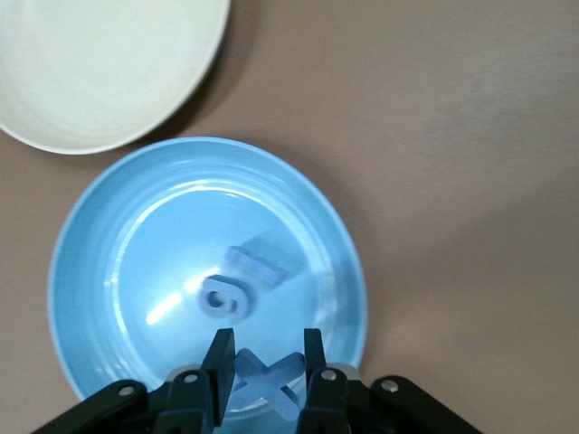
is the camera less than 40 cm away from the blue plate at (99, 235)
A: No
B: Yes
B
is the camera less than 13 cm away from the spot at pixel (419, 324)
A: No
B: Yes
A
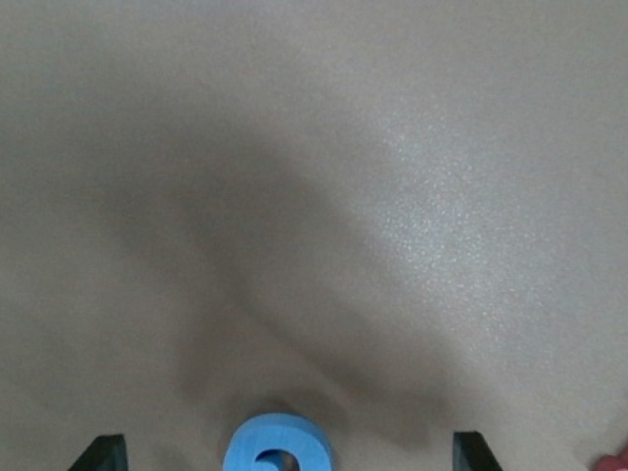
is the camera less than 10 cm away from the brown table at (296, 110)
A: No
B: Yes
A
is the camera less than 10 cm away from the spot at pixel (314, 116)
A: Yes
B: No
B
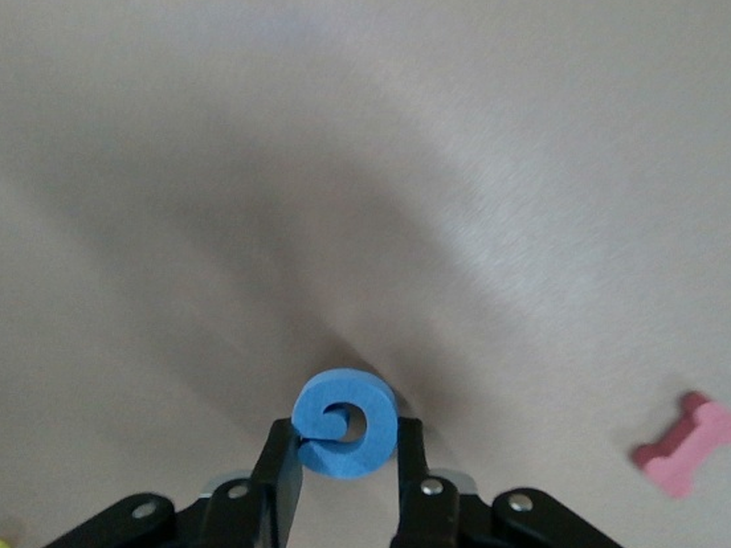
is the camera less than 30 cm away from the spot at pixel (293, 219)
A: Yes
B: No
A
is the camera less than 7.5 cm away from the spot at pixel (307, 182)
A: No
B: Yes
A
